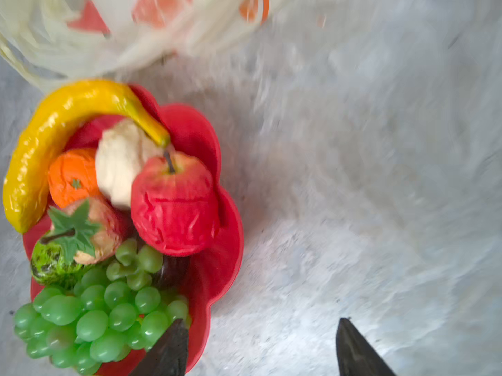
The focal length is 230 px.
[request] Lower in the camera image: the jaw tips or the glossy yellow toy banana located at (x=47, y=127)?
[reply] the jaw tips
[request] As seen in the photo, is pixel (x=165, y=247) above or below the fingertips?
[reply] above
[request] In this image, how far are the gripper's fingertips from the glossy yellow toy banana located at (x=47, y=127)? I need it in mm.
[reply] 246 millimetres
